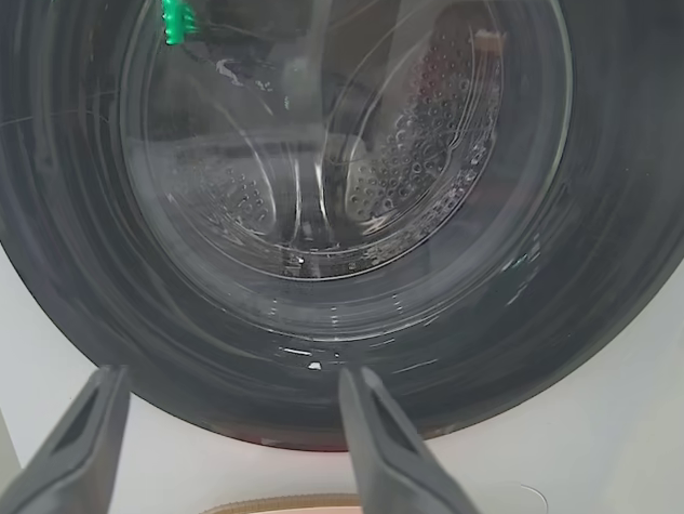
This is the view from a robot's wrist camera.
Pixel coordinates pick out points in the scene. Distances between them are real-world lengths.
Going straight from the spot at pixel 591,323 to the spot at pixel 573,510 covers 26.5 cm.
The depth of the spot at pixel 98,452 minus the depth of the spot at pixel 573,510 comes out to -47.9 cm.
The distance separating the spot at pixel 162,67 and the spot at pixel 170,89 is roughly 1.5 cm.
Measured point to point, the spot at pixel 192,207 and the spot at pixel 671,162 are 31.0 cm apart.
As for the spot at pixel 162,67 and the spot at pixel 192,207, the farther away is the spot at pixel 192,207.
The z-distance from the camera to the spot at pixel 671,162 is 35.5 cm.
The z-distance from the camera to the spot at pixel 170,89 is 35.6 cm.
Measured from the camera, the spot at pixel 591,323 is 39.2 cm away.
